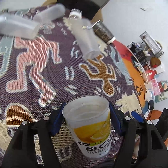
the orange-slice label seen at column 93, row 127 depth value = 77 millimeters
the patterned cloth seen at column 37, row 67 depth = 166 millimeters
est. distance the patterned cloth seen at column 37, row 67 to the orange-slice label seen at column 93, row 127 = 175 millimeters
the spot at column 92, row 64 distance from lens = 264 millimeters
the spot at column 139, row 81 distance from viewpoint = 463 millimeters
